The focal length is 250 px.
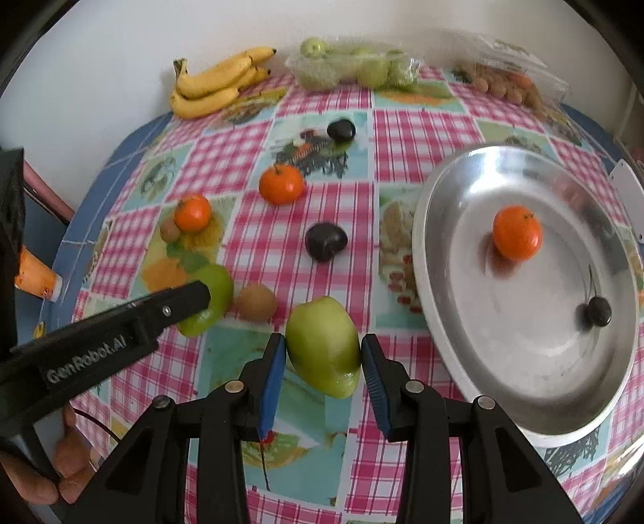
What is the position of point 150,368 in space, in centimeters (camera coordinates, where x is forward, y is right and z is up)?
(17.2, -15.3, -8.2)

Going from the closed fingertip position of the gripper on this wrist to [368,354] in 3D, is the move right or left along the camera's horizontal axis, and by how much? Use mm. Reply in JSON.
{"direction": "right", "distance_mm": 20}

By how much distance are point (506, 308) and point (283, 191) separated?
0.189 metres

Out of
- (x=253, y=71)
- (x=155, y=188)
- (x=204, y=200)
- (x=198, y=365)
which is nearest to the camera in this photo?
(x=198, y=365)

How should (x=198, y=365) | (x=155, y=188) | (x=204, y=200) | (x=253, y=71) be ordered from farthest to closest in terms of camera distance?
(x=253, y=71)
(x=155, y=188)
(x=204, y=200)
(x=198, y=365)

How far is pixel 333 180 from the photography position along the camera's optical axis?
0.206m

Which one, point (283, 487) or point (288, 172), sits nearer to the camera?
point (283, 487)

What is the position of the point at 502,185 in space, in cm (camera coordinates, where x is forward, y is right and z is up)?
(16.5, 16.1, 8.1)

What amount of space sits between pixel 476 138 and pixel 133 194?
0.475 metres

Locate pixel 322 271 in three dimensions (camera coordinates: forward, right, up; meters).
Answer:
(0.176, 0.001, 0.004)

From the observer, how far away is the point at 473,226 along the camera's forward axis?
6.40 inches

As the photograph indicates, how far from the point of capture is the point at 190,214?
7.71 inches

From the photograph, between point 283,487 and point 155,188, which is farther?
point 155,188

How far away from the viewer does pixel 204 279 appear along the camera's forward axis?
15.7 cm

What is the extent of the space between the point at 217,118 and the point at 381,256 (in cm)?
35.5

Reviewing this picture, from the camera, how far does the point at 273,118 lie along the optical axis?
271 millimetres

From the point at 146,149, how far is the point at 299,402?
52.6 centimetres

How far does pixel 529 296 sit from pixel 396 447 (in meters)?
0.140

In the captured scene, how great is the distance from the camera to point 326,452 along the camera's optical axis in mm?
125

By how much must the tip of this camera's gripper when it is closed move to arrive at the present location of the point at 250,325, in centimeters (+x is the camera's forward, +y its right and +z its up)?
(4.1, -5.1, 0.2)

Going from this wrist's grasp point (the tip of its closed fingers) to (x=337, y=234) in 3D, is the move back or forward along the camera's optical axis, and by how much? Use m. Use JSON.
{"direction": "forward", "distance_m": 0.033}

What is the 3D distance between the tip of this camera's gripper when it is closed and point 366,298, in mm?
49

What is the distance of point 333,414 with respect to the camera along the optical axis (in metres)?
0.135

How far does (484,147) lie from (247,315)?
226mm

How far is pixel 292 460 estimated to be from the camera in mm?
126

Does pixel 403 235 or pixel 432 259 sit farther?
pixel 403 235

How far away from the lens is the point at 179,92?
0.320 meters
